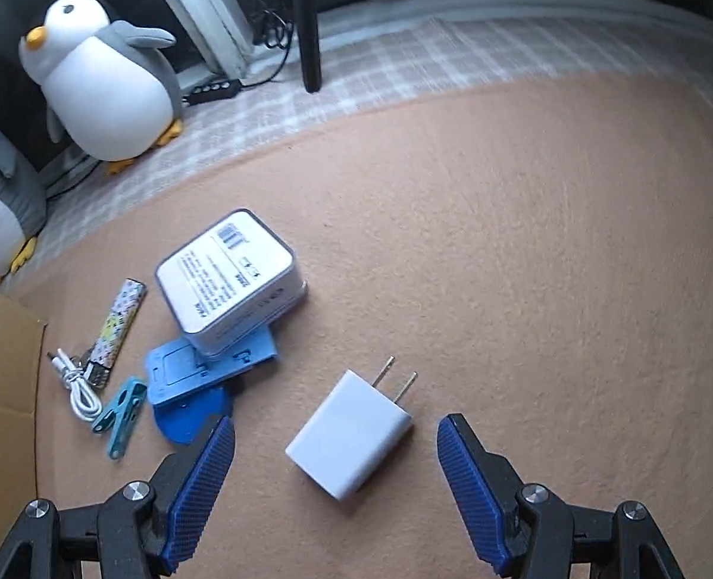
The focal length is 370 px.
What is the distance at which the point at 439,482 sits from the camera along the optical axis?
5.79 inches

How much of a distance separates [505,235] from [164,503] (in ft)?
0.644

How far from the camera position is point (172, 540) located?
0.184 ft

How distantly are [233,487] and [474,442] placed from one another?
0.445 ft

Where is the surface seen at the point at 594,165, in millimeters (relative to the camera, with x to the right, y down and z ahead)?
(160, -87, 200)

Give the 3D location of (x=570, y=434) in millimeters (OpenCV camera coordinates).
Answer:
(102, 65, 142)

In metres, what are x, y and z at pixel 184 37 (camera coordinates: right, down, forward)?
(-0.196, -0.308, 0.328)

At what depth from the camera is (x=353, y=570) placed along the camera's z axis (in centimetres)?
13.5

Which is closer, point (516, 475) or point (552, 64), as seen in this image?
point (516, 475)

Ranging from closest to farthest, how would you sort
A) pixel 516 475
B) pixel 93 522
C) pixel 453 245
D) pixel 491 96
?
pixel 93 522 < pixel 516 475 < pixel 453 245 < pixel 491 96

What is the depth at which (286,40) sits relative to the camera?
13.41 inches

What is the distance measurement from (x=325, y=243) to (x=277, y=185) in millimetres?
66

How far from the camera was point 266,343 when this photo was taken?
18.5 cm

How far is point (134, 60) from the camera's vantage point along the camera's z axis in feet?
0.814

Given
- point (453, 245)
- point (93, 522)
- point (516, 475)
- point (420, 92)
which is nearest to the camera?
point (93, 522)

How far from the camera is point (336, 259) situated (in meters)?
0.210

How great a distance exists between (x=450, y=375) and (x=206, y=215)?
0.203 m

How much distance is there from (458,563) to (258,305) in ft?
0.520

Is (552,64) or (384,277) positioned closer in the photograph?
(384,277)

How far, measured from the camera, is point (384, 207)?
0.715 feet

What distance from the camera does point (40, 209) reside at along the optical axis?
0.337m

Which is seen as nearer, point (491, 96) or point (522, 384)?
point (522, 384)

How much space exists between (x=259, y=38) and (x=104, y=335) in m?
0.350
